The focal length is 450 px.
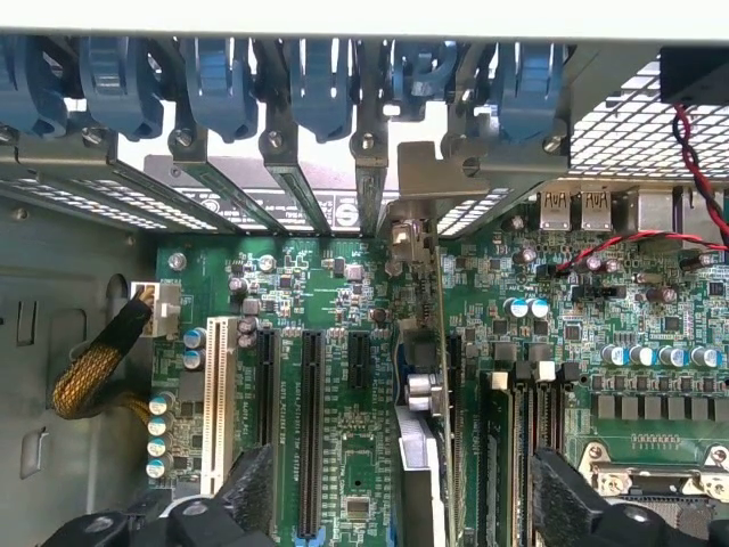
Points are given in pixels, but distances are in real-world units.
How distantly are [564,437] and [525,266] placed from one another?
0.079 meters

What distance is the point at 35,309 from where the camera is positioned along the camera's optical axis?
0.474 feet

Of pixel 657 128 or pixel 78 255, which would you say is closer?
pixel 657 128

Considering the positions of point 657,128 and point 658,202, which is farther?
point 658,202

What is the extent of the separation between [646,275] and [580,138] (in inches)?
4.17

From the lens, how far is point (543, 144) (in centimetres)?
9.9

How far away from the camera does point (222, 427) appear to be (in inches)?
7.65

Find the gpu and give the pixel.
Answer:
[439, 377]

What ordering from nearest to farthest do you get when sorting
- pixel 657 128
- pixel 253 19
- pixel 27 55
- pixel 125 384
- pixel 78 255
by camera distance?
pixel 253 19
pixel 27 55
pixel 657 128
pixel 78 255
pixel 125 384

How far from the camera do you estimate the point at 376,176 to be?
10.9 centimetres

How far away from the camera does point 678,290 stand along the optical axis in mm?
206

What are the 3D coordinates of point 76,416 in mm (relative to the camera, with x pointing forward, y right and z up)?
(149, -97, -46)

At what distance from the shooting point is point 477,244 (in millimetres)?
209

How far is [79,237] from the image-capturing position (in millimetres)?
165

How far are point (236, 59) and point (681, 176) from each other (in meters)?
0.168

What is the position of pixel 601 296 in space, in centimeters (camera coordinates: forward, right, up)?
(19.9, 10.7, -0.8)

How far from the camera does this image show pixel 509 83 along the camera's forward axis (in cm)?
8.6

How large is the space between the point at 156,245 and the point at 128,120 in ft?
0.435

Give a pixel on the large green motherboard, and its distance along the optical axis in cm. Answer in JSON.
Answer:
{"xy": [332, 343], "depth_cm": 20.7}
